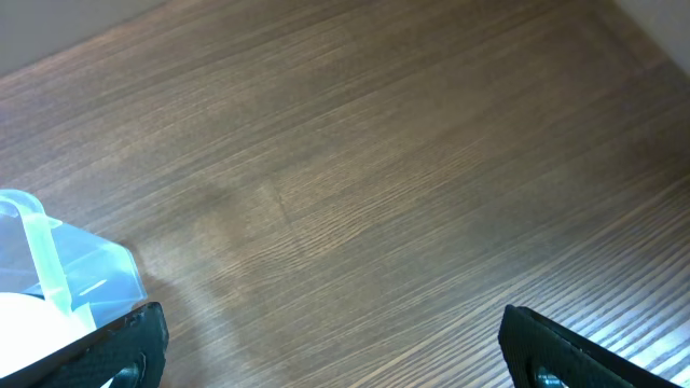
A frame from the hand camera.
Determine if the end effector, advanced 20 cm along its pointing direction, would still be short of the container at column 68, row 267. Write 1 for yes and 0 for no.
0
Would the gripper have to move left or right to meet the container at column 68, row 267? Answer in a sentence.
Horizontally, the container at column 68, row 267 is offset from the gripper to the left.
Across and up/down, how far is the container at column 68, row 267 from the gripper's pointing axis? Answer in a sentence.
Aligning the claw with the container at column 68, row 267 in the gripper frame takes 20.3 cm left and 8.6 cm down.
